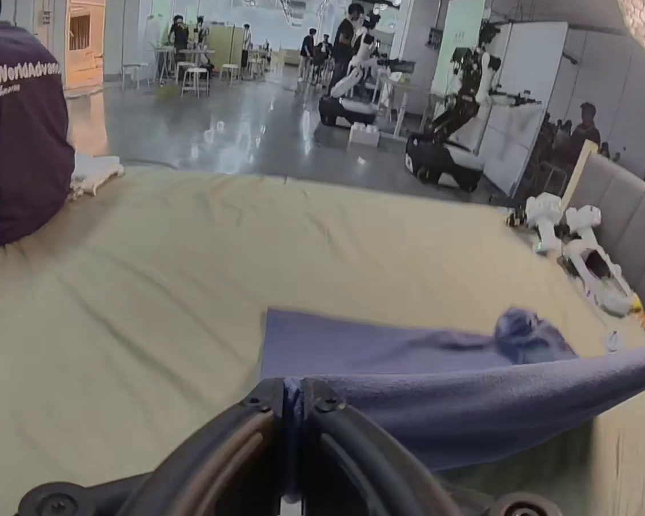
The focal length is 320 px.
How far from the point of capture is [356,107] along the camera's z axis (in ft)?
11.90

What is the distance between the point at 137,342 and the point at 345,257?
0.44 m

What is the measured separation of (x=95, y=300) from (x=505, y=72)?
12.472 feet

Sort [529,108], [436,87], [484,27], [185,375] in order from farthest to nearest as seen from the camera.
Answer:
[436,87] > [529,108] > [484,27] > [185,375]

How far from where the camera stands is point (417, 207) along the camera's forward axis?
39.59 inches

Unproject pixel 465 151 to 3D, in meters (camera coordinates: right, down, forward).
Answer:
(1.314, -0.953, 2.665)

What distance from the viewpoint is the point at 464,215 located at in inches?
40.81

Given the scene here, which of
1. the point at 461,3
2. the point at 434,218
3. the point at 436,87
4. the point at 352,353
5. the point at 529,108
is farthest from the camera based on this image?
the point at 436,87

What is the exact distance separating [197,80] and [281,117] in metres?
1.92

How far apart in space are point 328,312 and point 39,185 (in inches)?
27.37

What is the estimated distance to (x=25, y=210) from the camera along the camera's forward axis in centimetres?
51.3

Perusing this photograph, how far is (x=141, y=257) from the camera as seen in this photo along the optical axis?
56.7cm

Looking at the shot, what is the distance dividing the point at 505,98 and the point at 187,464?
3.00 metres

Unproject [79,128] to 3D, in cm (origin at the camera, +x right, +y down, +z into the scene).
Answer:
(-274.1, -146.3, 278.7)

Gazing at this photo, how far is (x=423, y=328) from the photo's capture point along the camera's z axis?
0.56 meters

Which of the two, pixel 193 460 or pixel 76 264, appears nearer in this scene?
pixel 193 460

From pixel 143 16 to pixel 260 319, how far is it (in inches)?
274.16

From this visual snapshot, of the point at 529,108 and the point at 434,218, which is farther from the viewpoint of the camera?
the point at 529,108

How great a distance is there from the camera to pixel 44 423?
0.883 feet

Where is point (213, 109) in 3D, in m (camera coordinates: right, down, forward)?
(-1.430, -1.978, 3.839)

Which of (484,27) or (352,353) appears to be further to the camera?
(484,27)

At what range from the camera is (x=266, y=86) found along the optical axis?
5.59 meters

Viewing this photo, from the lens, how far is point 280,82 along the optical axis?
587.1cm
